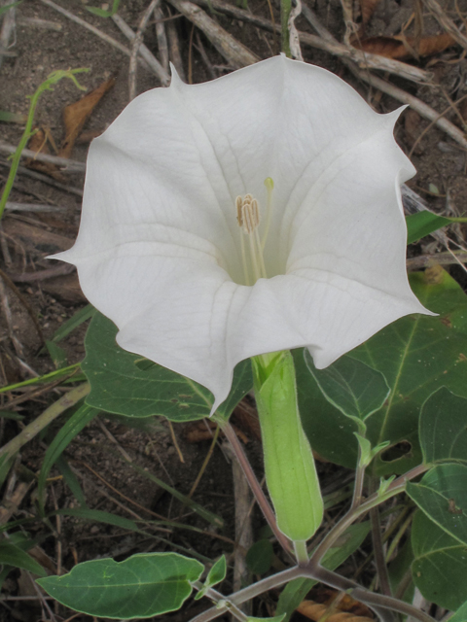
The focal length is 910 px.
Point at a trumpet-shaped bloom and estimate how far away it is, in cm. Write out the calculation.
Location: (245, 220)
Opposite edges: (61, 258), (412, 173)
Size in the image = sqrt((412 - 61)^2 + (258 - 173)^2) = 361 px
Real size ≈ 12.1 cm
Distance from the camera = focal length * real size / size in the image = 910 * 12.1 / 361 = 30.5 cm
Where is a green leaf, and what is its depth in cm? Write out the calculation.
Location: (148, 381)
Opposite edges: (82, 363), (233, 406)
Size in the image = sqrt((233 - 82)^2 + (406 - 363)^2) = 157 px
Real size ≈ 6.4 cm
Distance from the camera = focal length * real size / size in the image = 910 * 6.4 / 157 = 37.1 cm
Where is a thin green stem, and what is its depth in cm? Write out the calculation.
Location: (363, 510)
Opposite edges: (309, 560), (430, 465)
Size in the image = sqrt((430 - 309)^2 + (560 - 465)^2) = 154 px
Real size ≈ 5.7 cm
Distance from the camera = focal length * real size / size in the image = 910 * 5.7 / 154 = 33.7 cm
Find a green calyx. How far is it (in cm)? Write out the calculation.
Location: (287, 448)
Opposite edges: (269, 355), (303, 539)
Size in the image = sqrt((303 - 269)^2 + (539 - 355)^2) = 187 px
Real size ≈ 6.5 cm
Distance from the camera = focal length * real size / size in the image = 910 * 6.5 / 187 = 31.6 cm
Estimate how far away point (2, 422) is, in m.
0.418
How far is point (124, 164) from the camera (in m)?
0.312
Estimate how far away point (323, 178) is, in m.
0.309
